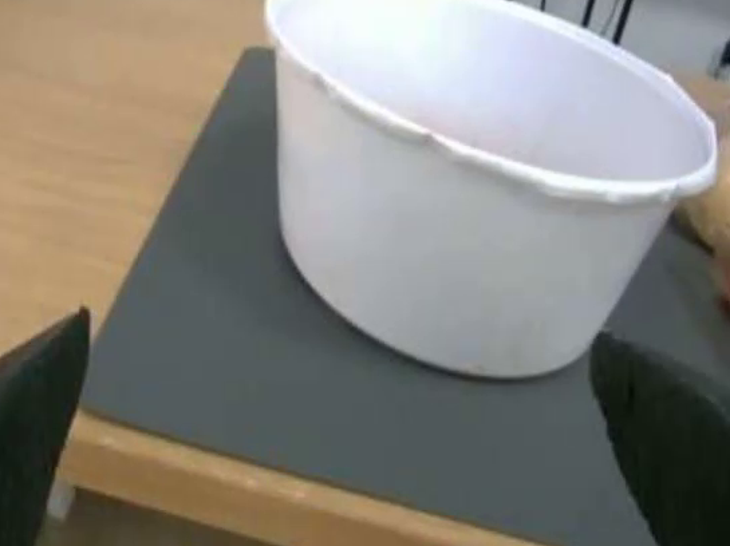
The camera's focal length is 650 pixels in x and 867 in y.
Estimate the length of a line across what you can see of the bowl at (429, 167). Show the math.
True span ≈ 18.2 cm
Edges: (277, 109), (648, 251)
Span in the image = sqrt((648 - 277)^2 + (251 - 109)^2) = 397 px
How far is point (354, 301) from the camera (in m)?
0.321
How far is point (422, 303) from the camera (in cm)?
30.2
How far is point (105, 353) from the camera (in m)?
0.296
